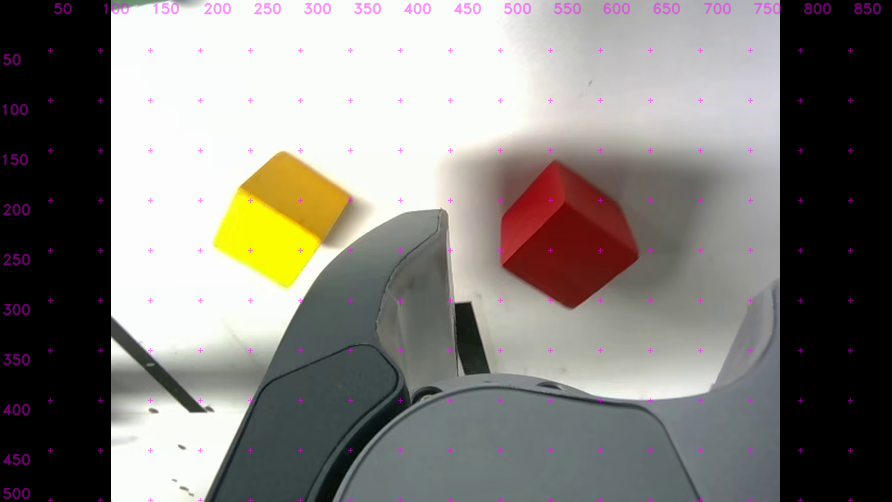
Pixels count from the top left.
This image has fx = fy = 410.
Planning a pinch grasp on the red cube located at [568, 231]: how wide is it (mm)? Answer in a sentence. My estimate is 55 mm.
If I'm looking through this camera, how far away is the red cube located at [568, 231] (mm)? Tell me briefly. 157 mm, roughly.
